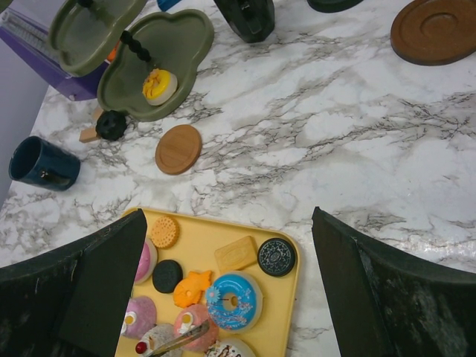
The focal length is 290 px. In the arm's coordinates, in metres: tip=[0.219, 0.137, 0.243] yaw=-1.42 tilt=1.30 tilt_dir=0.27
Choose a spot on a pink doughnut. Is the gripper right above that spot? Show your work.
Pink doughnut: pixel (147, 262)
Spot straight below the gripper: (316, 266)
Error right in the picture: about -0.230 m
Error up in the picture: about 0.018 m
Picture right, in the arm's axes = (cos(yaw), sin(yaw)) = (cos(-1.42), sin(-1.42)) = (0.150, -0.989)
Picture up, in the arm's axes = (-sin(yaw), cos(yaw)) = (0.989, 0.150)
Move = error right * picture right + error up * picture up = -0.230 * (0.150, -0.989) + 0.018 * (0.989, 0.150) = (-0.017, 0.230) m
Goal = tip + move = (0.219, 0.137) + (-0.017, 0.230) = (0.202, 0.367) m
Length of the move = sqrt((-0.017)^2 + 0.230^2) = 0.231 m
Lined up (within 0.02 m)? 0.231 >= 0.02, so no
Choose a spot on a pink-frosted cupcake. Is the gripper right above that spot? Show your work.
Pink-frosted cupcake: pixel (141, 312)
Spot straight below the gripper: (316, 266)
Error right in the picture: about -0.234 m
Error up in the picture: about -0.048 m
Picture right, in the arm's axes = (cos(yaw), sin(yaw)) = (cos(-1.42), sin(-1.42)) = (0.150, -0.989)
Picture up, in the arm's axes = (-sin(yaw), cos(yaw)) = (0.989, 0.150)
Move = error right * picture right + error up * picture up = -0.234 * (0.150, -0.989) + (-0.048) * (0.989, 0.150) = (-0.083, 0.224) m
Goal = tip + move = (0.219, 0.137) + (-0.083, 0.224) = (0.136, 0.361) m
Length of the move = sqrt((-0.083)^2 + 0.224^2) = 0.239 m
Lined up (within 0.02 m)? 0.239 >= 0.02, so no
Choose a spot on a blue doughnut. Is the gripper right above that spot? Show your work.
Blue doughnut: pixel (236, 284)
Spot straight below the gripper: (316, 266)
Error right in the picture: about -0.088 m
Error up in the picture: about -0.018 m
Picture right, in the arm's axes = (cos(yaw), sin(yaw)) = (cos(-1.42), sin(-1.42)) = (0.150, -0.989)
Picture up, in the arm's axes = (-sin(yaw), cos(yaw)) = (0.989, 0.150)
Move = error right * picture right + error up * picture up = -0.088 * (0.150, -0.989) + (-0.018) * (0.989, 0.150) = (-0.031, 0.084) m
Goal = tip + move = (0.219, 0.137) + (-0.031, 0.084) = (0.188, 0.221) m
Length of the move = sqrt((-0.031)^2 + 0.084^2) = 0.090 m
Lined up (within 0.02 m)? 0.090 >= 0.02, so no
